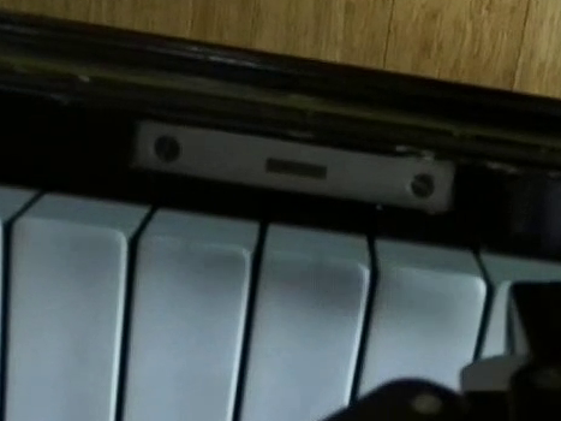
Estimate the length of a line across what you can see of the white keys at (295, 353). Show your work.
True size ~ 2.3 cm
Edge pixels: (249, 345), (356, 364)
Apparent size = sqrt((356 - 249)**2 + (364 - 345)**2) = 109 px
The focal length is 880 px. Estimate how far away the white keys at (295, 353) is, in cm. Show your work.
Distance from the camera = focal length * true size / apparent size = 880 * 2.3 / 109 = 18.6 cm
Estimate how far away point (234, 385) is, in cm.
18.3
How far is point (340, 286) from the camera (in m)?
0.178
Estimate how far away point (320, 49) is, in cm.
89.3
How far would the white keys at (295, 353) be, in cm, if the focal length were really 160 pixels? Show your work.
Distance from the camera = focal length * true size / apparent size = 160 * 2.3 / 109 = 3.4 cm
